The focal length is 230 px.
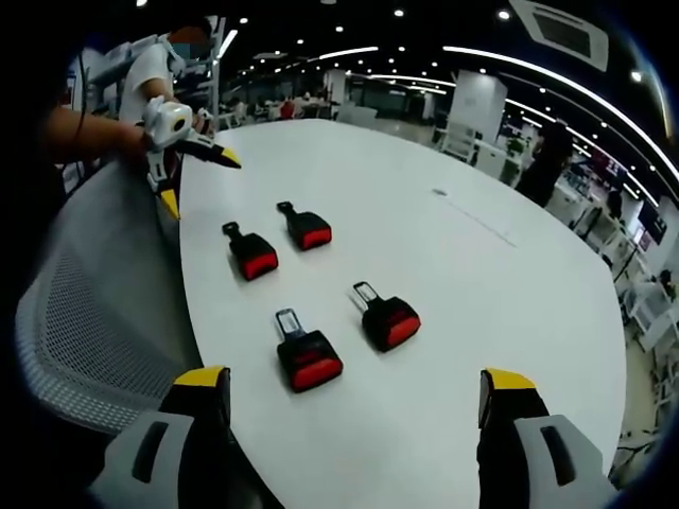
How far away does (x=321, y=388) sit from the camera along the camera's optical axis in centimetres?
19.0

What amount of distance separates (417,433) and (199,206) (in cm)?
55.6

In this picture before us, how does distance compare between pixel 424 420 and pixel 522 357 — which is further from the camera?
pixel 522 357

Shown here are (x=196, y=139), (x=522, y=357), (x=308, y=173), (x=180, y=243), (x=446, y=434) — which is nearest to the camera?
(x=446, y=434)

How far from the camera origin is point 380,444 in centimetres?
15.1

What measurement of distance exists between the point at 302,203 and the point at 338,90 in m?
6.253

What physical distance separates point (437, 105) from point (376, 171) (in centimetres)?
565.5

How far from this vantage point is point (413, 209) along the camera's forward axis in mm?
478

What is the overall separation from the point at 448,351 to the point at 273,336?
0.200 metres

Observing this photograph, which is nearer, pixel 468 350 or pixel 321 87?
pixel 468 350

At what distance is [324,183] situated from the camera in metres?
0.533

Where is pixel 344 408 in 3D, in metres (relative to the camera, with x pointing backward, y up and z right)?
(-0.177, -0.137, -0.002)

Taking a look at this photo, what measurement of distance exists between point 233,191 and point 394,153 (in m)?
0.687

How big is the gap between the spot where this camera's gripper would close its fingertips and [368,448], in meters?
0.108

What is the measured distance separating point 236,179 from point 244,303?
1.421 feet

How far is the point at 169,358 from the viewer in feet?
0.563

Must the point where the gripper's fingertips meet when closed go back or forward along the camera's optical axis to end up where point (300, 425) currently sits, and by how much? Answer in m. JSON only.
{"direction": "forward", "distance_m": 0.034}

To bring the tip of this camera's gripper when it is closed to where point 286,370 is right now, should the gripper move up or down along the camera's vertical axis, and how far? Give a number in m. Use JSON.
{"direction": "down", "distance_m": 0.036}

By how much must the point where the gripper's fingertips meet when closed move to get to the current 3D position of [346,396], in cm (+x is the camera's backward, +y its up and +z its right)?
(-6.1, -6.6, -0.4)

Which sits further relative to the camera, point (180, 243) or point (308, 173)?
point (308, 173)

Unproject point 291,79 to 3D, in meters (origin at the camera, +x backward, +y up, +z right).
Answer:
(-4.230, 4.675, -1.402)

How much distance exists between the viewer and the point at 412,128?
15.115ft

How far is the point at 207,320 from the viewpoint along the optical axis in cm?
22.6

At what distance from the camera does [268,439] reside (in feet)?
0.473

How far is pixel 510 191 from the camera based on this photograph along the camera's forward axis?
77.5cm

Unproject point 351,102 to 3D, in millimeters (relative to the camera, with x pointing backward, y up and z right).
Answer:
(-5044, 4355, 156)

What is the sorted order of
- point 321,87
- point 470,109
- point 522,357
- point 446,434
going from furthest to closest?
1. point 321,87
2. point 470,109
3. point 522,357
4. point 446,434
